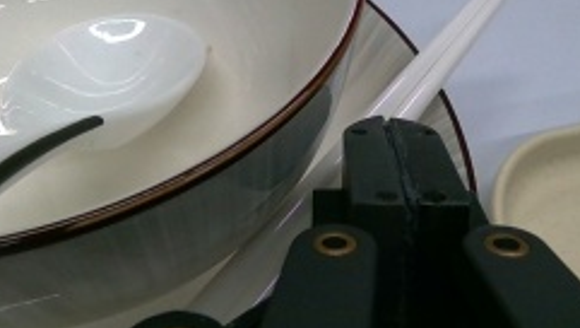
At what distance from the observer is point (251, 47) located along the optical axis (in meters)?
0.16

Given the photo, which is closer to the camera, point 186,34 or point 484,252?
point 484,252

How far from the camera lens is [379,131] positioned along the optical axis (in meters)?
0.10

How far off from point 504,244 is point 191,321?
0.04 m

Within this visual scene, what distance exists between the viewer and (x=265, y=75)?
153mm

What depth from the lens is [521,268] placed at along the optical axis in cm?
6.4

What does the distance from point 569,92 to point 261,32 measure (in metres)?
0.11

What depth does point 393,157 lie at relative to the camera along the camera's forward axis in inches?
3.56

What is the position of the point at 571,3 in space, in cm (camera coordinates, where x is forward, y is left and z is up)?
(20.4, -11.6, 6.6)

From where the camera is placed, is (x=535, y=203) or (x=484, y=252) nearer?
(x=484, y=252)

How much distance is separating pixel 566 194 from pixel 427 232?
0.09 m

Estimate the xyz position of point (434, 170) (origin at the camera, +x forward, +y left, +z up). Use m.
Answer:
(0.084, -0.024, -0.001)

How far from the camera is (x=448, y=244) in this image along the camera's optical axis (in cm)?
7.6

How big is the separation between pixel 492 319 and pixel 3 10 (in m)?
0.16

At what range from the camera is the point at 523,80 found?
177 millimetres

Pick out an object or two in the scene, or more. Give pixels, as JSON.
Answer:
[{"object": "bowl", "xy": [186, 107]}, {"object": "white chopsticks", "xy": [448, 39]}, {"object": "saucer", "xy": [431, 112]}]

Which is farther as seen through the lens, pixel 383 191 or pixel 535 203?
pixel 535 203

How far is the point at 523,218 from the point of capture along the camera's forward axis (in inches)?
5.53
